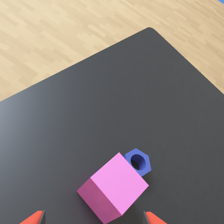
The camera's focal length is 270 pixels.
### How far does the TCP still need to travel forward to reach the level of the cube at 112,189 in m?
Approx. 0.128 m.

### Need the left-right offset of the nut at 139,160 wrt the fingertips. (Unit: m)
Just about 0.056 m right.

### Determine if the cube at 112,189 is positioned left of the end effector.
No.

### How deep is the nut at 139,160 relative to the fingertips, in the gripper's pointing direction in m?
The nut at 139,160: 0.205 m.

